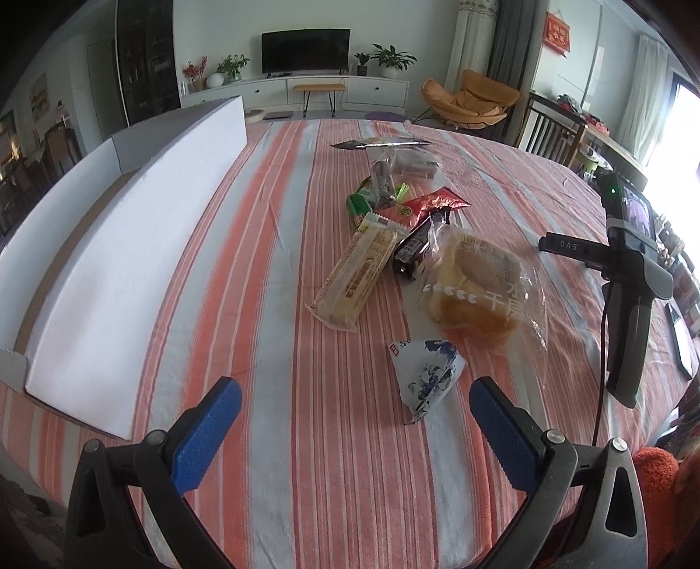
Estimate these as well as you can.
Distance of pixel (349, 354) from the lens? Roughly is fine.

7 in

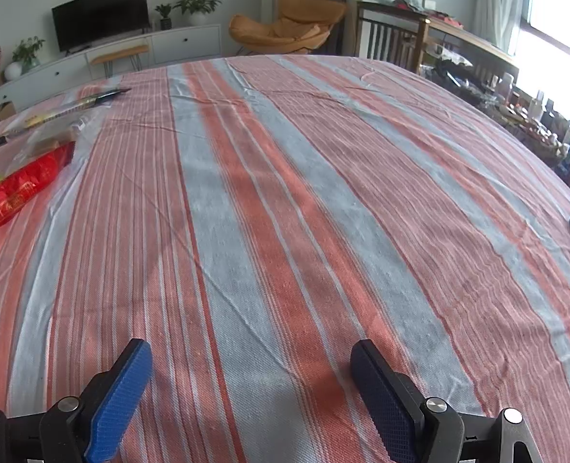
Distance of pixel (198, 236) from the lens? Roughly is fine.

6 in

